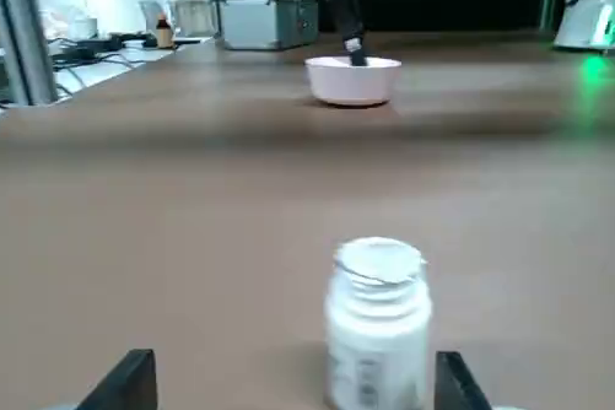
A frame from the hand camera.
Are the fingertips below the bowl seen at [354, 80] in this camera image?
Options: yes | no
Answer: yes
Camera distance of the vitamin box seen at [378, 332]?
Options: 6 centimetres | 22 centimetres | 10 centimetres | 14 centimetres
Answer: 14 centimetres
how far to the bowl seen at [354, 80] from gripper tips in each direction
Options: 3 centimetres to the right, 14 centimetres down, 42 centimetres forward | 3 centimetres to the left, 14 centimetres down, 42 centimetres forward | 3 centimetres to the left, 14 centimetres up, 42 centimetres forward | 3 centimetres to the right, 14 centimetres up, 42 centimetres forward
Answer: 3 centimetres to the right, 14 centimetres up, 42 centimetres forward
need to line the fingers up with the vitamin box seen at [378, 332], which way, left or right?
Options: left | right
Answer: right
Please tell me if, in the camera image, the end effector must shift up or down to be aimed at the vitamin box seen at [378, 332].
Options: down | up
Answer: up
